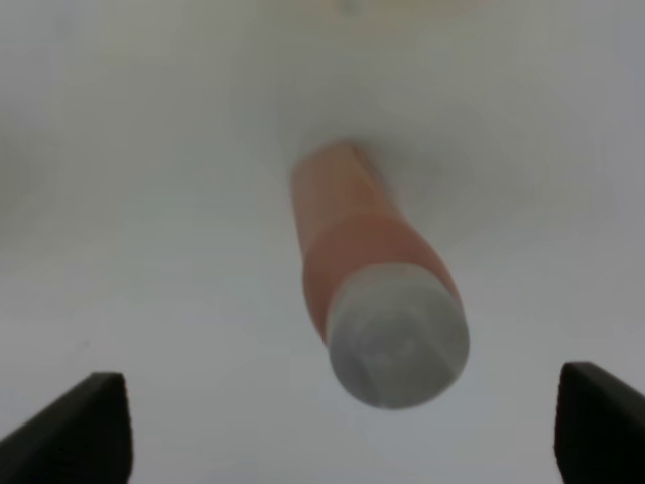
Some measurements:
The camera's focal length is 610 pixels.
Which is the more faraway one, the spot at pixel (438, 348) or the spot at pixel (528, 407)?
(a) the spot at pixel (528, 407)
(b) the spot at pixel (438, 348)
(a)
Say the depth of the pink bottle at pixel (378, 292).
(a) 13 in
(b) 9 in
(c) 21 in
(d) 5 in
(d)
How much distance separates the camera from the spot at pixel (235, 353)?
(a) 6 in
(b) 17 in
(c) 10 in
(c)
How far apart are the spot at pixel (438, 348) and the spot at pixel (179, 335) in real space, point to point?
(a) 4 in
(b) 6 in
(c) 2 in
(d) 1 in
(b)
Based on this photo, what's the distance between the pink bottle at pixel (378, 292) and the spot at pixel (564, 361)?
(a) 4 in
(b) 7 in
(b)
